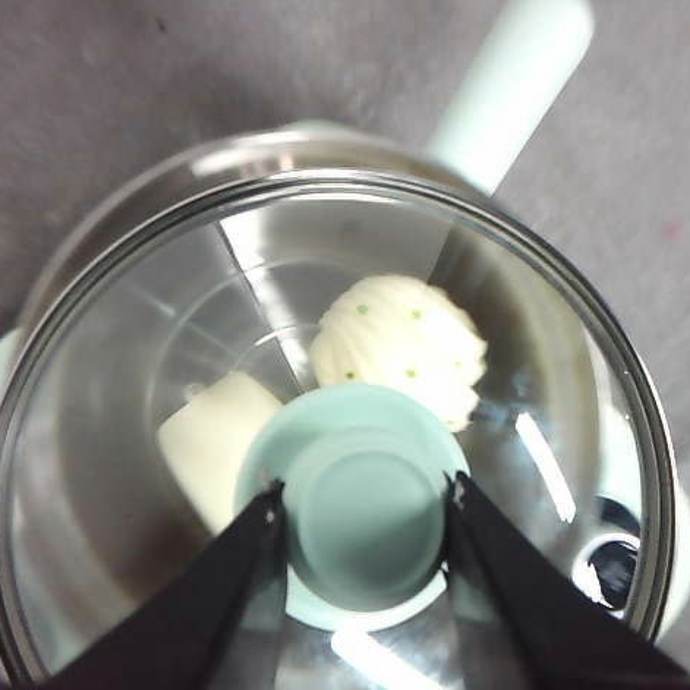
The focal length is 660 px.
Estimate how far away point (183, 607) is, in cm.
8.0
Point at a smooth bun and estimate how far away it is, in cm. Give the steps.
Location: (213, 446)
Endpoints: (180, 489), (273, 396)
Apparent size = √((273 − 180)² + (489 − 396)²) = 132 px
Actual size ≈ 3.7 cm
Distance = focal length × actual size ÷ apparent size = 660 × 3.7 ÷ 132 = 18.5 cm
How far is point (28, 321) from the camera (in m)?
0.157
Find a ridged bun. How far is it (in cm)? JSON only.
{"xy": [399, 346], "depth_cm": 17.7}
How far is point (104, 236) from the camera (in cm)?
16.1
